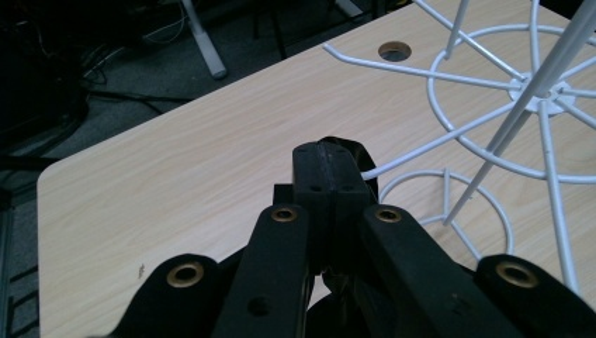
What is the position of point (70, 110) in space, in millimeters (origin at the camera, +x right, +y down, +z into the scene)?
(-1055, -272, 1404)

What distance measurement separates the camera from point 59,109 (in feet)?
4.499

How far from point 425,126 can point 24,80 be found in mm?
1555

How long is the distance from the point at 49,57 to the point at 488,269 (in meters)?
1.854

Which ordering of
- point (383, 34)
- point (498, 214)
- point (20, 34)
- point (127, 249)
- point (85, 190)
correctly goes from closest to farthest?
point (498, 214) < point (127, 249) < point (85, 190) < point (383, 34) < point (20, 34)

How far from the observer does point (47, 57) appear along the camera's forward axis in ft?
4.528

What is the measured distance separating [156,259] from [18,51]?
4.517 feet

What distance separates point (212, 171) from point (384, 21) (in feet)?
1.238

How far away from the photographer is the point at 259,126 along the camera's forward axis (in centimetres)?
42.4

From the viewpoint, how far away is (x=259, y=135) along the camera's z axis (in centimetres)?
41.5

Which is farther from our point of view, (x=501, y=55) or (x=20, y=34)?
(x=20, y=34)

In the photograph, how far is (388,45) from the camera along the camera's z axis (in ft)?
1.602

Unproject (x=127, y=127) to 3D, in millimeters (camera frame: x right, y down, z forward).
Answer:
(-778, -190, 1381)

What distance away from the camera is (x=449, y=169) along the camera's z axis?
13.68 inches

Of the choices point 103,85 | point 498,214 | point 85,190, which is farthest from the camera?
point 103,85

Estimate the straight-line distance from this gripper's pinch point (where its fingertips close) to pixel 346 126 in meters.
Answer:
0.305

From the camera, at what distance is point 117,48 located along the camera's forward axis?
1.661 metres

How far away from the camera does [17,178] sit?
1262mm

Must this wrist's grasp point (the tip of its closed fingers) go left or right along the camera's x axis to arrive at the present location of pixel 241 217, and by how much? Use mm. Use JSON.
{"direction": "left", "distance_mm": 76}

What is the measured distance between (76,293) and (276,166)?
0.261 m

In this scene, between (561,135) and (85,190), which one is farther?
(85,190)

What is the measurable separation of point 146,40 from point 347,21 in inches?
43.91

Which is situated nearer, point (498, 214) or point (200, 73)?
point (498, 214)

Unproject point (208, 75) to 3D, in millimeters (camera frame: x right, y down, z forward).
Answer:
(-438, -459, 1491)

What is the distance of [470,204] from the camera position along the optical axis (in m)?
0.329

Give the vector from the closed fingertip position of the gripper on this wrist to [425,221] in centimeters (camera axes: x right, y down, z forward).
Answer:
(11.6, 5.0, 19.0)

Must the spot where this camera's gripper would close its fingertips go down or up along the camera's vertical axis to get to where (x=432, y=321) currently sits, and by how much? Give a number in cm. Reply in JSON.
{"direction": "down", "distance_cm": 2.2}
